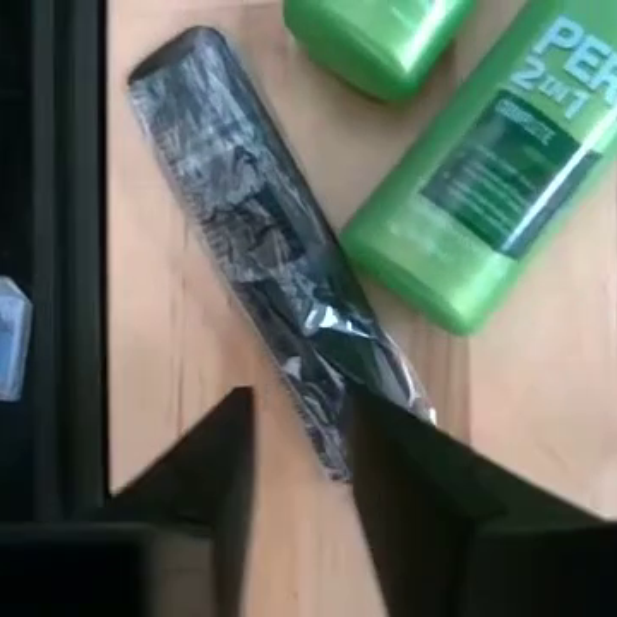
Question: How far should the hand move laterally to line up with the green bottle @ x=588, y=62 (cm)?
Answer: 5.9 cm right.

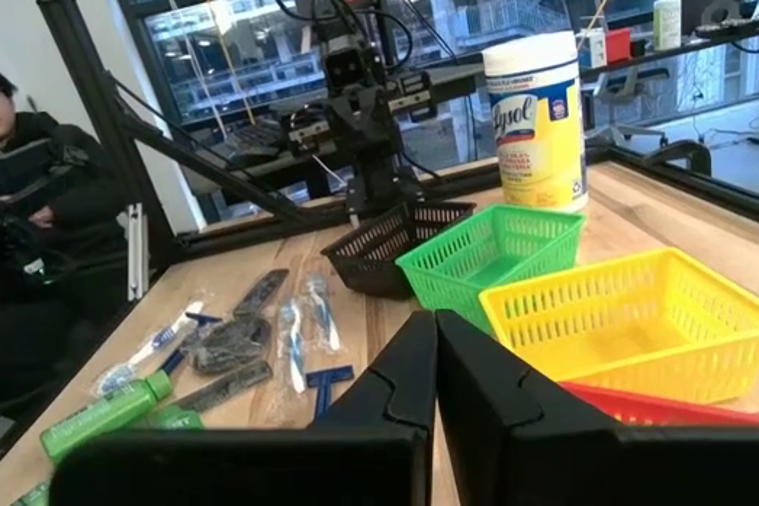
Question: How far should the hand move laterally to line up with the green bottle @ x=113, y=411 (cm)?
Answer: 25.2 cm left.

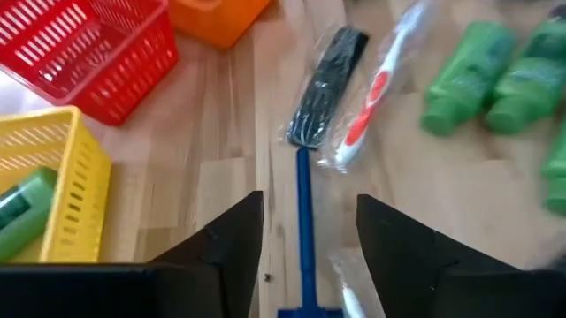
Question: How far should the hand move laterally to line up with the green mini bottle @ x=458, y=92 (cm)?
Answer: 13.3 cm right.

